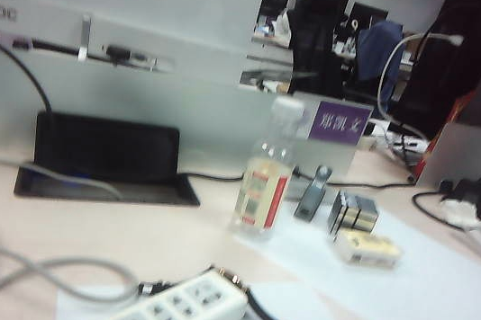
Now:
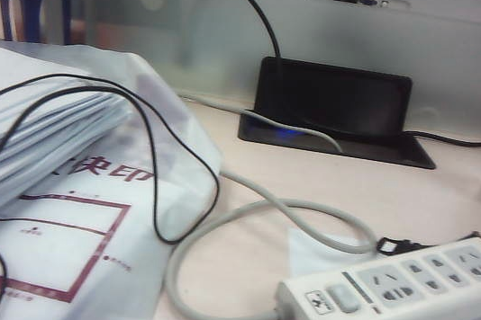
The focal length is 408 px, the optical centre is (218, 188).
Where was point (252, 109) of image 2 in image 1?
[32, 159]
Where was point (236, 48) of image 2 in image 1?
[8, 101]
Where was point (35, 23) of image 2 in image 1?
out of view
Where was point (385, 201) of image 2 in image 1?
[154, 244]
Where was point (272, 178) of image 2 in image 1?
[47, 236]
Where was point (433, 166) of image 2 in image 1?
[198, 203]
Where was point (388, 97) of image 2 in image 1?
[160, 145]
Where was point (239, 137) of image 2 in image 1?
[15, 192]
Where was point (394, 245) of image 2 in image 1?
[151, 287]
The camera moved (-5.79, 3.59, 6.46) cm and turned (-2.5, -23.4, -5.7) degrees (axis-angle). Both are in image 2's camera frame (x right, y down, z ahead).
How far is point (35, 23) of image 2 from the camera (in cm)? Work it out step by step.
In image 1: out of view, so can't triangulate
Depth by eye ≈ 52.9 cm
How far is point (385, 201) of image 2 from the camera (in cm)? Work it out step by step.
In image 1: (154, 244)
Lens distortion: small
Without the rotation = (154, 244) rotated by (2.5, 23.4, 5.7) degrees = (319, 228)
Disparity in x = 319 - 385 = -66 px
Pixels from centre = 319 - 218 = 101 px
Depth = (focal length · move right - pixels from centre · move ahead) / disparity = (408 · (-5.79) - 101 · 6.46) / (-66) = (-2362.32 - 652.46) / (-66) = -3014.78 / (-66) = 45.7 cm
